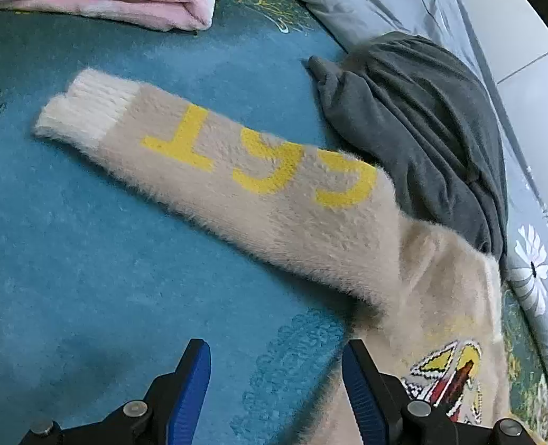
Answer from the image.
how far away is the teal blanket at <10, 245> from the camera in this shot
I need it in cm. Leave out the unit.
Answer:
14.5
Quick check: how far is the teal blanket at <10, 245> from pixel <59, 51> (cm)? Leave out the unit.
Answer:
17.8
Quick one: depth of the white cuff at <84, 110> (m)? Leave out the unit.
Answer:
0.189
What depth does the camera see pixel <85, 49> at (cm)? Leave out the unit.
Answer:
22.4
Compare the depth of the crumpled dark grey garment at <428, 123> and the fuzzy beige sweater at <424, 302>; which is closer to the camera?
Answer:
fuzzy beige sweater
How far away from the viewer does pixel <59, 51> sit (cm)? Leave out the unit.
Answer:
20.9
